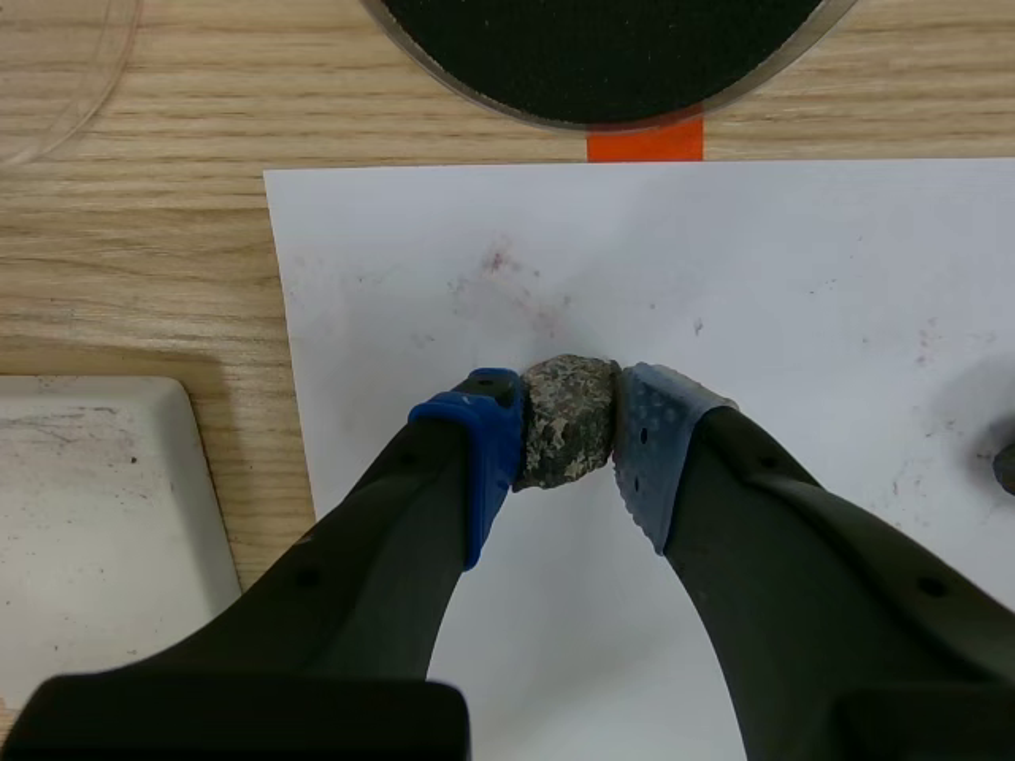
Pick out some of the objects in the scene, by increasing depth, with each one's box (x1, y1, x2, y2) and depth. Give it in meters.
- orange tape strip: [587, 119, 704, 163]; 0.106 m
- white paper sheet: [266, 160, 1015, 761]; 0.117 m
- small dark stone: [514, 355, 620, 491]; 0.131 m

